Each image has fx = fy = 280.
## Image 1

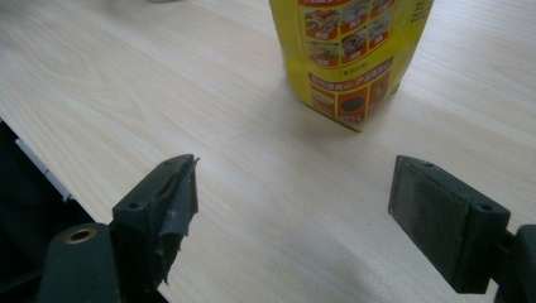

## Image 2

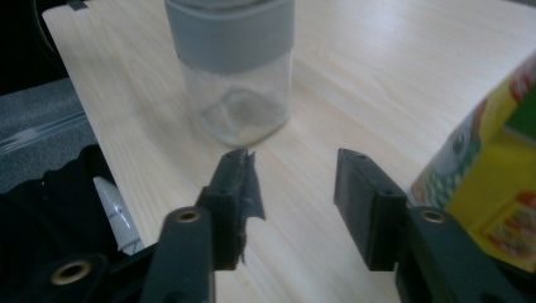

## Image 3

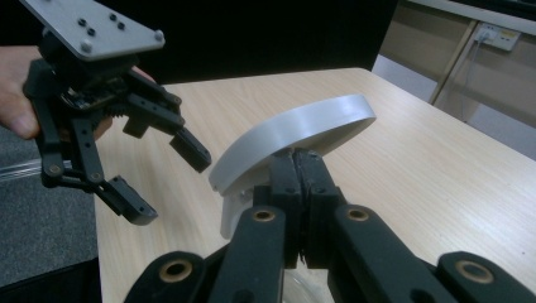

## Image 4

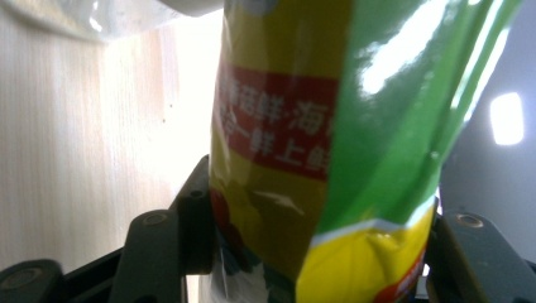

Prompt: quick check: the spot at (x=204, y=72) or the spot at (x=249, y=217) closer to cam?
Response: spot at (x=249, y=217)

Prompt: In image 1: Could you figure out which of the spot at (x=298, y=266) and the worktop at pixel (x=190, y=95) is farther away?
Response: worktop at pixel (x=190, y=95)

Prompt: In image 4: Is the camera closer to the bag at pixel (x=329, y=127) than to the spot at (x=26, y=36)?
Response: Yep

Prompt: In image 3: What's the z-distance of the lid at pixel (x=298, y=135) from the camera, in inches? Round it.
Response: 5

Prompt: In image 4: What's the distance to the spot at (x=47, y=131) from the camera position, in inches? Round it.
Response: 5

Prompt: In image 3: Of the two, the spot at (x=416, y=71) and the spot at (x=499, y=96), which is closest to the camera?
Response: spot at (x=499, y=96)

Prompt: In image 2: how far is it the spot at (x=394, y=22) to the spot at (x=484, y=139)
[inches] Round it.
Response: 14

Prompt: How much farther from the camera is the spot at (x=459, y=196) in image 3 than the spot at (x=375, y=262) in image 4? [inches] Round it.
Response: 11

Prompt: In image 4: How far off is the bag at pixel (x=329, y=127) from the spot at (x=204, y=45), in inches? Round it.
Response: 11

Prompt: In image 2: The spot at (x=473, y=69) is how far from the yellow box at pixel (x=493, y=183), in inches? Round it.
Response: 11

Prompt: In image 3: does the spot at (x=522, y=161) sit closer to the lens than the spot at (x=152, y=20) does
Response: Yep

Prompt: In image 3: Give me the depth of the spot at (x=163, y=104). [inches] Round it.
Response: 10

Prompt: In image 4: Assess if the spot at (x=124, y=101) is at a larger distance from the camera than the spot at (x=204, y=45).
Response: Nope

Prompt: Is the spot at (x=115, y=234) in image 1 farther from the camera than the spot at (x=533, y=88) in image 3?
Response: Nope

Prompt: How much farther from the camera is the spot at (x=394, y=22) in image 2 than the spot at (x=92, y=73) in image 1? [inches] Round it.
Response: 6

